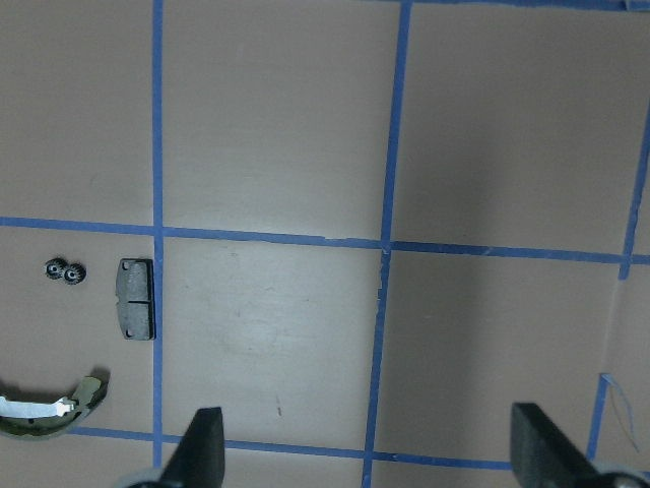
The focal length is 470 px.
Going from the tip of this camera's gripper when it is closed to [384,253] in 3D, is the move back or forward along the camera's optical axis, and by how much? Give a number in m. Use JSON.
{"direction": "forward", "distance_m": 0.328}

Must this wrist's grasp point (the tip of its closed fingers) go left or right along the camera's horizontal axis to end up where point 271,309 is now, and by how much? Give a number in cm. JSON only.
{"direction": "left", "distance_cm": 7.3}

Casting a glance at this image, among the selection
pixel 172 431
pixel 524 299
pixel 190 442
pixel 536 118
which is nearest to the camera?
pixel 190 442

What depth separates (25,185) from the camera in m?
0.498

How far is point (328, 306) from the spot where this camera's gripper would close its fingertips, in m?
0.341

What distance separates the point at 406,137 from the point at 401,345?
216 millimetres

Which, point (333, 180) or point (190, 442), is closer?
point (190, 442)

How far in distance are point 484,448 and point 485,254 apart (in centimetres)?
21.8

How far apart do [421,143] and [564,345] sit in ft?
0.848

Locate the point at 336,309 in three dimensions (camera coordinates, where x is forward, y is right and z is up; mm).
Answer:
(502, 10, -68)

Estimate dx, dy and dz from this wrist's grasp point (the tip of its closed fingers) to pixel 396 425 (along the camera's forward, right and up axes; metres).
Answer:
(0.359, 0.064, -0.141)

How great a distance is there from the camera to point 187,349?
20.42 inches

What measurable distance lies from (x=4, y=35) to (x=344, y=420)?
536 millimetres

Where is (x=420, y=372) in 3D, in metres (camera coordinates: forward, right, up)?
(0.508, 0.100, -0.136)

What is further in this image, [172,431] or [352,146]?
[172,431]

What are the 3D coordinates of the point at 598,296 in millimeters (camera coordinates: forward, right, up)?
(483, 278, -52)

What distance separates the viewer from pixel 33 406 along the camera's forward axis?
51.3 cm

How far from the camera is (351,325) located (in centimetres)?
50.4

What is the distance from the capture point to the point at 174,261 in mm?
503

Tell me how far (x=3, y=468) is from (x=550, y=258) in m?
0.667

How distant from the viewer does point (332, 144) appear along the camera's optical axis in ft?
1.552

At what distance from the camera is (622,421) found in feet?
1.656

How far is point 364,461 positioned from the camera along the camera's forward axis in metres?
0.529

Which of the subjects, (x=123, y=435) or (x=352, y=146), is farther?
(x=123, y=435)

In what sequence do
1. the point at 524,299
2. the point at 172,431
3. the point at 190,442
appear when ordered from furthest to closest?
the point at 172,431, the point at 524,299, the point at 190,442

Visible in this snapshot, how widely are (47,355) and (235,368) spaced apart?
0.703 ft

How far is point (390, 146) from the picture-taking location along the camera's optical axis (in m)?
0.470
